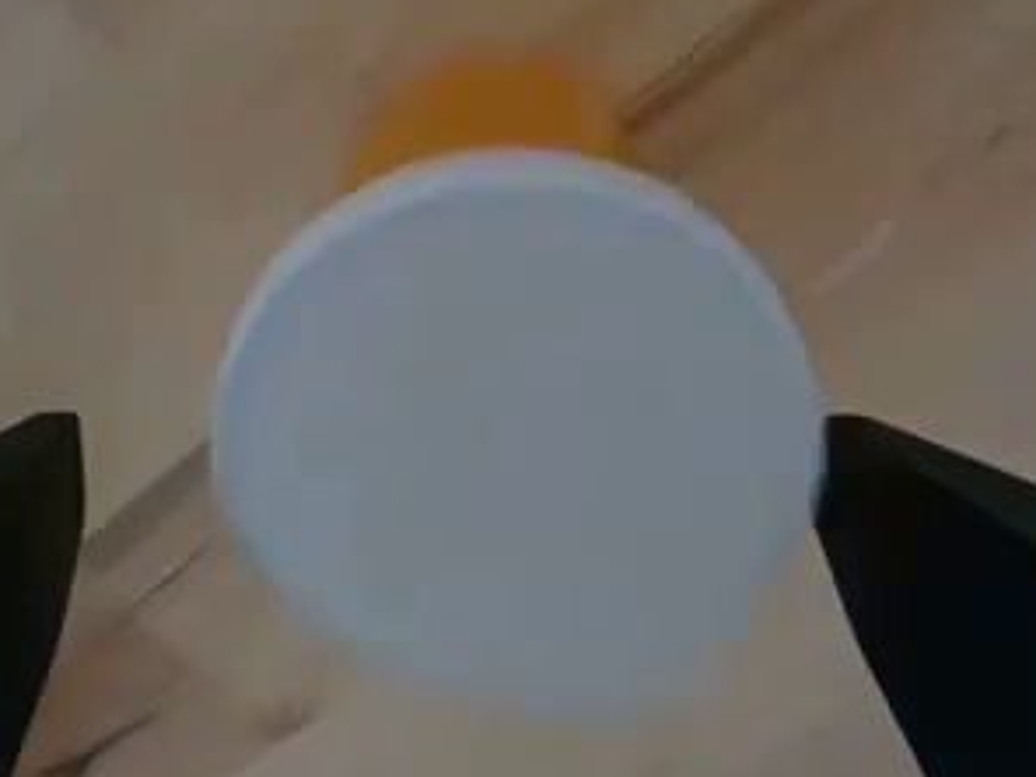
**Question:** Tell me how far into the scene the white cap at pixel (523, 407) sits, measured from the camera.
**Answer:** 3.3 in

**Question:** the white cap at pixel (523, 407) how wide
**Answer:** 1.8 in

